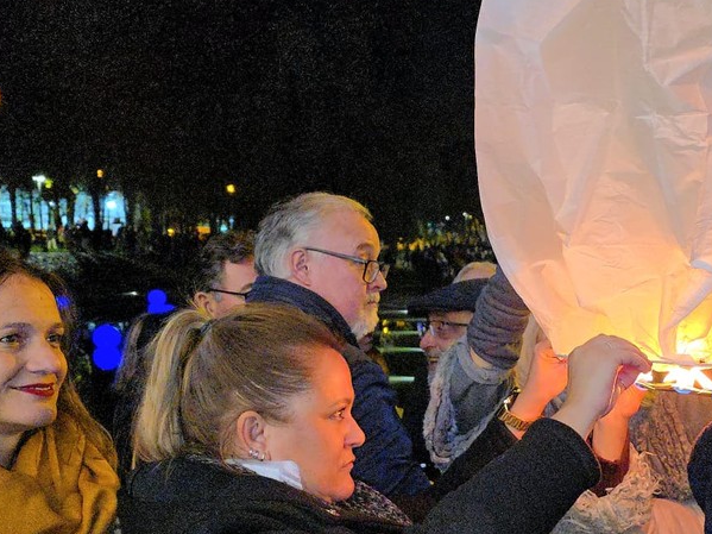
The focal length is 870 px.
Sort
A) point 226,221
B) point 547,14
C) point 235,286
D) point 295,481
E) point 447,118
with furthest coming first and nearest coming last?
point 226,221 > point 447,118 > point 235,286 > point 295,481 > point 547,14

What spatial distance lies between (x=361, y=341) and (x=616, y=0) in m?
3.16

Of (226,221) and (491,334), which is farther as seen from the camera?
(226,221)

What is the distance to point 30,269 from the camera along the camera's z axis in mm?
2216

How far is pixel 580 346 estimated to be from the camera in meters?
1.22

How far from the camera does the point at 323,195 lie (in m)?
3.36

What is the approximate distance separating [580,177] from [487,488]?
1.52ft

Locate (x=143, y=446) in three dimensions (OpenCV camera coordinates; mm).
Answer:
(-393, 343, 1720)

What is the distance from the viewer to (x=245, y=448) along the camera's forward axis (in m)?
1.66

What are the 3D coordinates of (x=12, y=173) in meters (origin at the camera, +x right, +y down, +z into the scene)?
(-5.94, -1.60, 16.96)

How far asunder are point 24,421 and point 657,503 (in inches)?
57.8

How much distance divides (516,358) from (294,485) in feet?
3.02

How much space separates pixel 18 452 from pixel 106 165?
15.0m

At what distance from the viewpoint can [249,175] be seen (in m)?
14.0

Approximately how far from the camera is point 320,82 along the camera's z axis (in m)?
12.8

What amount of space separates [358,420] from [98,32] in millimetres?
10752

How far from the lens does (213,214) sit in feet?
63.4

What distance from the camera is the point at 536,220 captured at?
4.00 feet

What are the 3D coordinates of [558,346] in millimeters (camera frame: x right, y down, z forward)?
(314, 123, 1319)

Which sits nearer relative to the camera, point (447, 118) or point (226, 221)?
point (447, 118)

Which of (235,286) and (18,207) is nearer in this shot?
(235,286)

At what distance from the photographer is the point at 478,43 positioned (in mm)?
1188

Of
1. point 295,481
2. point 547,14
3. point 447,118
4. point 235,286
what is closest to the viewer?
point 547,14
